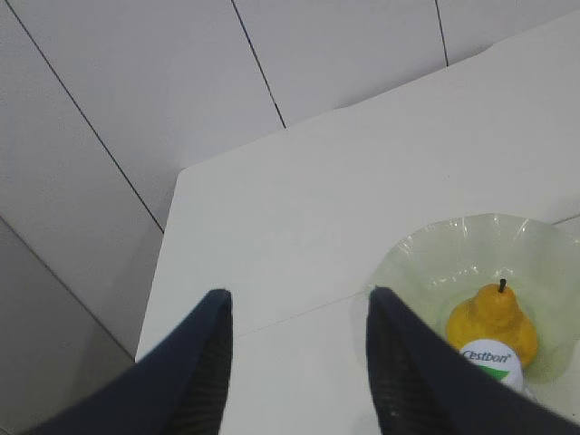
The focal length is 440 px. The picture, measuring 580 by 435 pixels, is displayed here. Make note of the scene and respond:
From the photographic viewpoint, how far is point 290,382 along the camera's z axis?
1.608 feet

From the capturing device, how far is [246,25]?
94.4 centimetres

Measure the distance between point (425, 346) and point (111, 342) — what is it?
1.417 m

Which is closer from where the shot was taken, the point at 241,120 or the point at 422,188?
the point at 422,188

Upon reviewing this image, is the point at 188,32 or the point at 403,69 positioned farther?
the point at 403,69

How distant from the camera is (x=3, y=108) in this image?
0.964 metres

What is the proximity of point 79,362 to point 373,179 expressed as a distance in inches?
36.76

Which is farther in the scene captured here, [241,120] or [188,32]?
[241,120]

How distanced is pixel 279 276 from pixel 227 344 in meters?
0.531

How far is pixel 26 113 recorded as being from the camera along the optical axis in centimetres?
97.6

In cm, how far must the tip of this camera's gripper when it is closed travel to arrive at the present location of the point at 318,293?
47.5

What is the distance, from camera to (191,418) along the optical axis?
0.079 meters

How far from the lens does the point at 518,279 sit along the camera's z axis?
0.484 metres

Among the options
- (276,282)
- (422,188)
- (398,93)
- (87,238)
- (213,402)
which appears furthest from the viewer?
(87,238)

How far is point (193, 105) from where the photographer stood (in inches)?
39.93

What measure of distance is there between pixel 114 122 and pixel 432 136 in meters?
0.689

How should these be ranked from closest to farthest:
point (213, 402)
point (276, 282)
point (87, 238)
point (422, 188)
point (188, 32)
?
point (213, 402)
point (276, 282)
point (422, 188)
point (188, 32)
point (87, 238)

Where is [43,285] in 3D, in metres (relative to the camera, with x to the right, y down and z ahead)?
(-0.633, 0.212, 1.150)

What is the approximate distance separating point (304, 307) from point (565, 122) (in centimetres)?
49.6

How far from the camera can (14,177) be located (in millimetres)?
1045

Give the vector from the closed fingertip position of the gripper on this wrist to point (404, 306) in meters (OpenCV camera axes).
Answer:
(0.025, -0.007, -0.014)

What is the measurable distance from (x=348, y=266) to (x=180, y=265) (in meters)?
0.303

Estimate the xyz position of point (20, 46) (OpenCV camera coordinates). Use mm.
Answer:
(-545, -316, 907)

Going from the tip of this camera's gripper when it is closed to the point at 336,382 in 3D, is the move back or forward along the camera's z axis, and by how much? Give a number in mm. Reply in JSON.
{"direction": "forward", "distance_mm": 349}

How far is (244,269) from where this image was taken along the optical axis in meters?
0.684

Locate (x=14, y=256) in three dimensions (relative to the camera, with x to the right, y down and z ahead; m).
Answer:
(-0.673, 0.129, 1.095)

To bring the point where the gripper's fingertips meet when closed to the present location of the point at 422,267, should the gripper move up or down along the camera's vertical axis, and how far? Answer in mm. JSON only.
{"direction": "down", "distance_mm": 42}
